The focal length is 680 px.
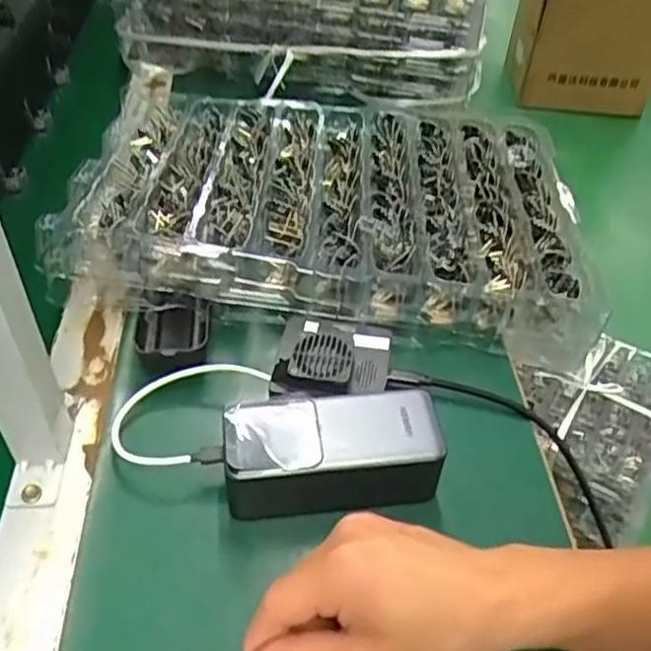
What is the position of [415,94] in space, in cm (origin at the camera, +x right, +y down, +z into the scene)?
(9.9, -25.3, 74.4)

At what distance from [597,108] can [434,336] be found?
2005 millimetres

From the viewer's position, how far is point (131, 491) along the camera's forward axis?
1.368ft

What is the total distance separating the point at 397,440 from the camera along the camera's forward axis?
1.314ft

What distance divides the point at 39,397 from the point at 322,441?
6.47 inches

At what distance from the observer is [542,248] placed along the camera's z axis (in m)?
0.537

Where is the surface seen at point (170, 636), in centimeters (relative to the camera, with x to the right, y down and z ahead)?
(-8.5, 17.0, 37.1)

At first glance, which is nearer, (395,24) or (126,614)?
(126,614)

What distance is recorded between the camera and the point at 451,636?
0.300 m

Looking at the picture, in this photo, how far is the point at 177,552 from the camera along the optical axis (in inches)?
15.66

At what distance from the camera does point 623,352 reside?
1104 mm

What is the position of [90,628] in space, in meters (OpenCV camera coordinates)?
(-0.127, 0.164, 0.368)

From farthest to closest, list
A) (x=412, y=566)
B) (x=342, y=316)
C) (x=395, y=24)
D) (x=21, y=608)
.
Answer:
(x=395, y=24) → (x=342, y=316) → (x=21, y=608) → (x=412, y=566)

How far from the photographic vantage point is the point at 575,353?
500 mm

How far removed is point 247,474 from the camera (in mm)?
383

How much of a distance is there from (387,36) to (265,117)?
0.175 metres

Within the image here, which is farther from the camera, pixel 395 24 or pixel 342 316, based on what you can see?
pixel 395 24

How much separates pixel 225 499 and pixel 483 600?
172 millimetres

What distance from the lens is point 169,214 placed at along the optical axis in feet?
1.653

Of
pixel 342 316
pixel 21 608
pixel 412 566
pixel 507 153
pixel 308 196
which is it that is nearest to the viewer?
pixel 412 566

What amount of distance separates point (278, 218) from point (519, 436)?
0.773ft

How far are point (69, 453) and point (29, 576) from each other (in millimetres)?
81

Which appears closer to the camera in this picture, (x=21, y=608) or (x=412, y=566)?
(x=412, y=566)
